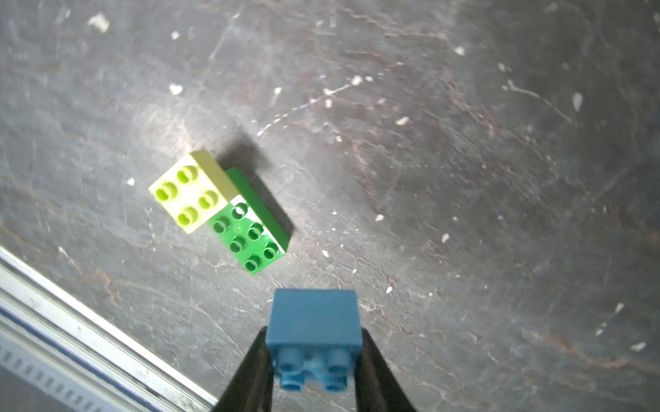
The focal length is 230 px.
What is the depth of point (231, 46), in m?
0.14
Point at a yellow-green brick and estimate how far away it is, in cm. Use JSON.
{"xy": [193, 191], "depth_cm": 12.6}
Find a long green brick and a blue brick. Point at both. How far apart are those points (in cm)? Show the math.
Long green brick: at (246, 226), depth ~ 15.3 cm
Blue brick: at (315, 329), depth ~ 8.0 cm
Difference across the image ~ 5.4 cm
Depth difference = 15.3 - 8.0 = 7.3 cm
Straight-line distance = sqrt(difference across the image**2 + depth difference**2) = sqrt(5.4**2 + 7.3**2) = 9.1 cm
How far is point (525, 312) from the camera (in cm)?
18.9
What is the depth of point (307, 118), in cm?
14.8
